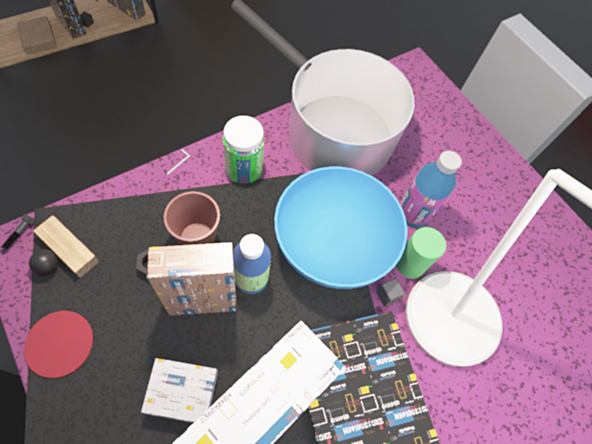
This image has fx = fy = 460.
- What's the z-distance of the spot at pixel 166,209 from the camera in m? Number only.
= 0.673
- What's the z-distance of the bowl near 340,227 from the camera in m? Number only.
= 0.775
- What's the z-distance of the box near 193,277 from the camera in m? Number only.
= 0.549
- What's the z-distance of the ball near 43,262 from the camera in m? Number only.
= 0.665
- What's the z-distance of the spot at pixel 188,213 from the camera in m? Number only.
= 0.725
